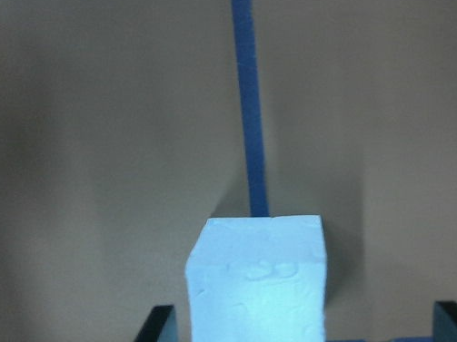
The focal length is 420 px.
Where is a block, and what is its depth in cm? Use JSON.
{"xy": [255, 269], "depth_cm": 17.4}
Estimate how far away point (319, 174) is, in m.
0.224
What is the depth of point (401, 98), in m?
0.212
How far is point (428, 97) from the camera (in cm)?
21.1
